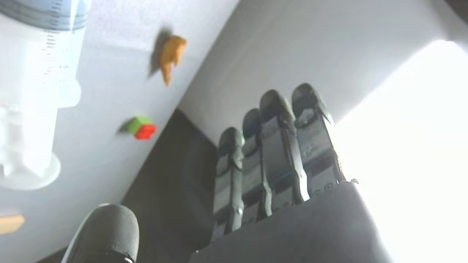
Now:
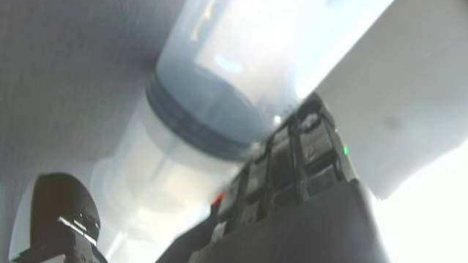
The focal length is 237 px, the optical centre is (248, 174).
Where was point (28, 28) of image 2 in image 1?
out of view
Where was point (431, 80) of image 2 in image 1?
[354, 19]
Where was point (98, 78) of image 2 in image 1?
out of view
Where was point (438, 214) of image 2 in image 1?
[371, 154]
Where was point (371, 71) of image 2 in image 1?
[299, 13]
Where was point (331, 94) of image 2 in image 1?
[266, 40]
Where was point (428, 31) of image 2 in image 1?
out of view
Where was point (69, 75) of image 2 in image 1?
out of view
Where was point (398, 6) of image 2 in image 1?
out of view
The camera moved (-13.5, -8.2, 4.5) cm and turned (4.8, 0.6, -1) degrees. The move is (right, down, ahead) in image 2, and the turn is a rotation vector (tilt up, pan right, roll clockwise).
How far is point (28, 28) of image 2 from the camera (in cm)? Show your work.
Match in image 1: out of view, so can't triangulate
Depth ≈ 7.5 cm
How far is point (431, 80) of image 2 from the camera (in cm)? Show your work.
Match in image 1: (354, 19)
Lens distortion: small
With the camera's turn undone = (354, 19) rotated by (-4.8, -0.6, 1) degrees = (348, 48)
Parallax in x = 348 - 431 = -83 px
Pixels from centre = 348 - 248 = 100 px
Depth = (focal length * move right - pixels from centre * move ahead) / parallax = (237 * (-13.5) - 100 * 4.5) / (-83) = (-3199.5 - 450) / (-83) = -3649.5 / (-83) = 44.0 cm
